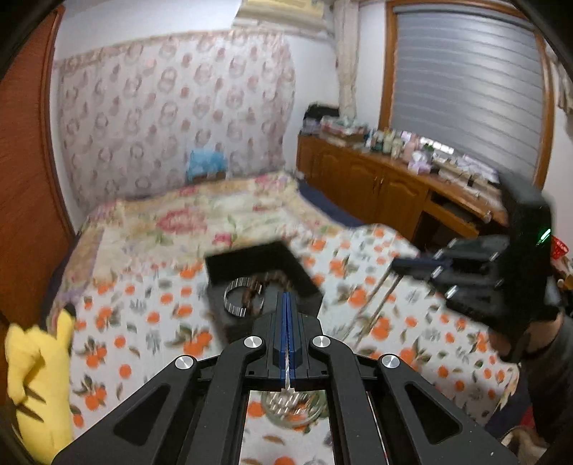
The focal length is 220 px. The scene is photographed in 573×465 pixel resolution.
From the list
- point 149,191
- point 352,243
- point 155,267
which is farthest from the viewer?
point 149,191

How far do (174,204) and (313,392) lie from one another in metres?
1.25

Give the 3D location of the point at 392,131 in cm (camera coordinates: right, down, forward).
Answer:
(99.1, -104.8, 168.8)

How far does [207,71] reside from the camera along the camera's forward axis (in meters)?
1.42

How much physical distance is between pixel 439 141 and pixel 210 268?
1868 millimetres

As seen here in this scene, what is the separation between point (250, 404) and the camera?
0.636 ft

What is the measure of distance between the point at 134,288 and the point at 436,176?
5.712 ft

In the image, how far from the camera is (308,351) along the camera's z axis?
80mm

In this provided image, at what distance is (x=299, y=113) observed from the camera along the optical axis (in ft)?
6.74

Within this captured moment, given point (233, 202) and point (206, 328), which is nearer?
point (206, 328)

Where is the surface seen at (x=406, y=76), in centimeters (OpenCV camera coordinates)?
(105.2, -146.1, 128.8)

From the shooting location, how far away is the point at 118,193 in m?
1.59

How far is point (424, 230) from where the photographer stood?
1305 millimetres

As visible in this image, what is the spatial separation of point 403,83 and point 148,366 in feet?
7.50

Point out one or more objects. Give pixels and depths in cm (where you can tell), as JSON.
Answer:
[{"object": "yellow plush toy", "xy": [39, 368]}, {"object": "wooden sideboard", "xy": [387, 186], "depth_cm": 139.7}, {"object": "pearl necklace strand", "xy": [287, 379]}]

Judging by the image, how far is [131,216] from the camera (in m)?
1.04

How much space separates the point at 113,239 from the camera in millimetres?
832

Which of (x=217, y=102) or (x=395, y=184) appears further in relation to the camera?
(x=217, y=102)
